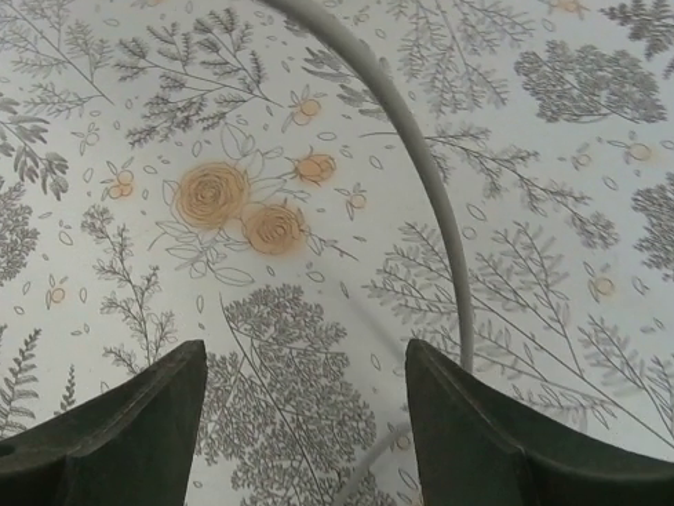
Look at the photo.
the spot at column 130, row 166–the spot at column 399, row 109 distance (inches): 5.8
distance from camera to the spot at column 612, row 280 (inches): 9.5
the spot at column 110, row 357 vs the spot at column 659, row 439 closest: spot at column 659, row 439
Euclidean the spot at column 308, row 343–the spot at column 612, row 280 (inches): 5.4
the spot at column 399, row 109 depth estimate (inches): 11.2
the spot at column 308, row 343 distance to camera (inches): 9.6
